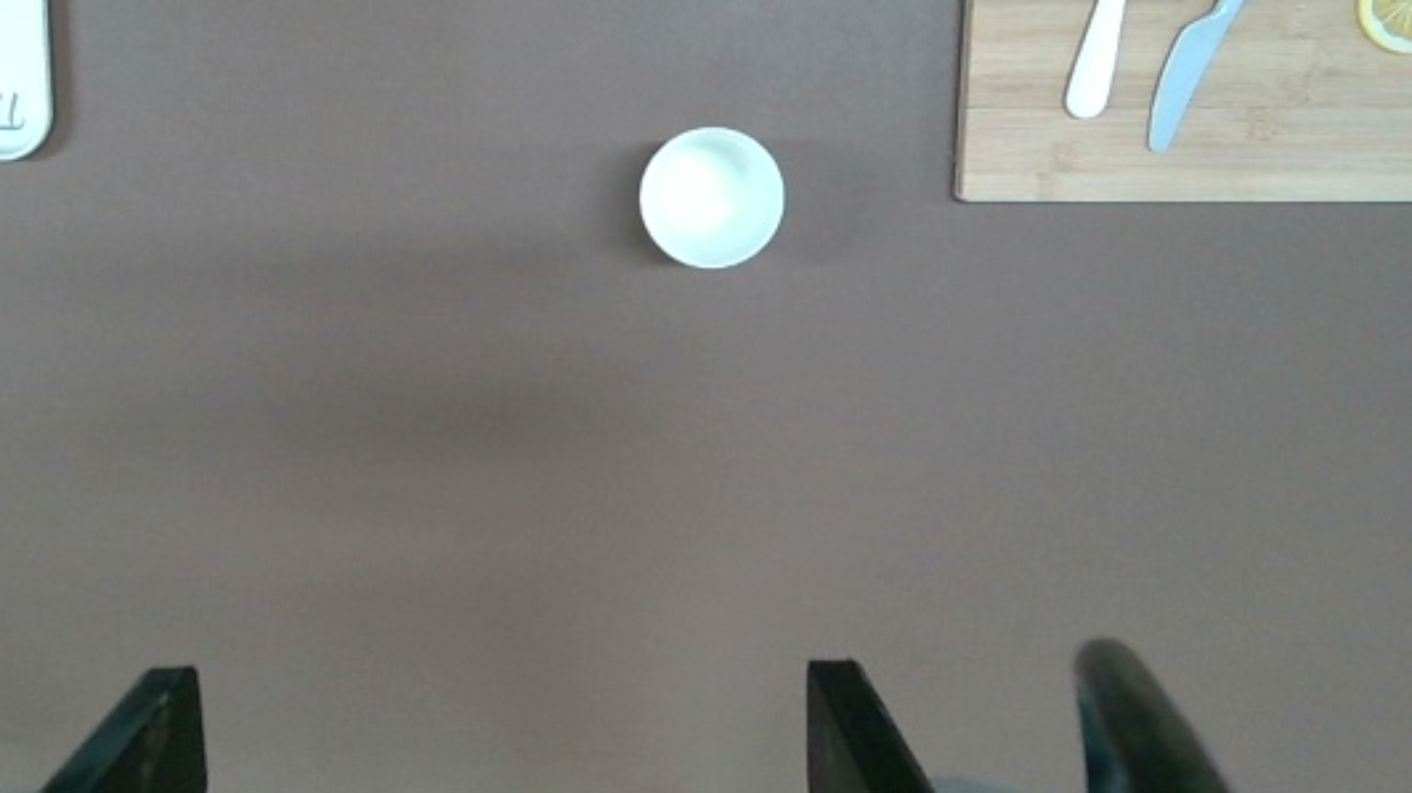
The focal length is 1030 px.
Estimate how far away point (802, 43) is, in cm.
61.2
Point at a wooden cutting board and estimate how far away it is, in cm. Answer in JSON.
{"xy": [1299, 115], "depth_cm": 58.6}
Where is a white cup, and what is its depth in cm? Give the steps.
Location: (709, 181)
Edges: (640, 197), (784, 197)
Size in pixels = 784 − 640 = 144 px
Actual size ≈ 7.9 cm
Distance = focal length × actual size / size in pixels = 1030 × 7.9 / 144 = 56.5 cm
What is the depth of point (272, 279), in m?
0.666
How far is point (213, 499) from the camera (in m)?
0.700
